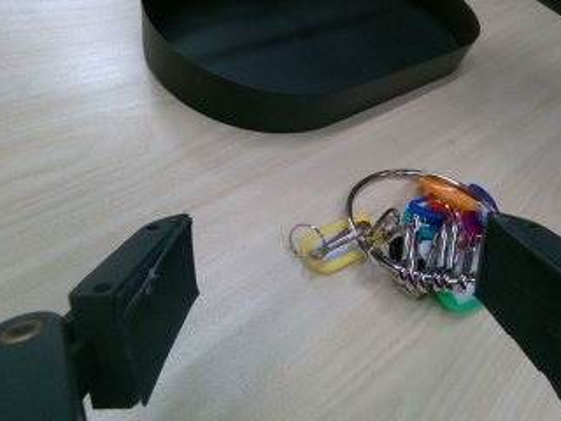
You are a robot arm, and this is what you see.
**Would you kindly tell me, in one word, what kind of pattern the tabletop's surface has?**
Woodgrain

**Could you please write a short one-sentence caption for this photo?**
A robot gripper is poised over a metal ring of colourful tags on a wooden table, near a black tray.

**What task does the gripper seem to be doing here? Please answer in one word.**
Grasping

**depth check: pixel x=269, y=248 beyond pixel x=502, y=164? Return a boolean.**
False

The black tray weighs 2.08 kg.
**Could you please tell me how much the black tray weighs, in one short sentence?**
The black tray weighs 2.08 kg.

